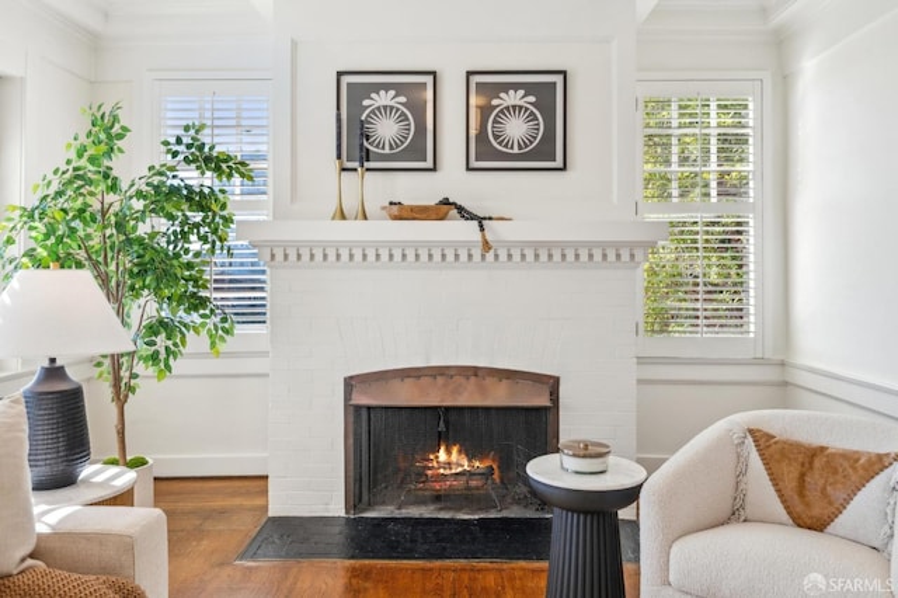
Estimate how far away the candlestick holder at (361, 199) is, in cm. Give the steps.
Edges: (361, 166), (361, 220)
True size: about 27.7 cm
Size in pixels = 220 - 166 = 54 px
Focal length: about 620 px
Depth = focal length * true size / size in pixels = 620 * 27.7 / 54 = 318.0 cm
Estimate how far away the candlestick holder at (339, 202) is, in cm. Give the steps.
Edges: (339, 158), (338, 221)
True size: about 32.0 cm
Size in pixels = sqrt((339 - 338)^2 + (221 - 158)^2) = 63 px
Depth = focal length * true size / size in pixels = 620 * 32.0 / 63 = 314.9 cm
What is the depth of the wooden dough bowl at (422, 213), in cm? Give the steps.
Edges: (382, 209), (454, 209)
True size: about 36.3 cm
Size in pixels = 454 - 382 = 72 px
Depth = focal length * true size / size in pixels = 620 * 36.3 / 72 = 312.6 cm
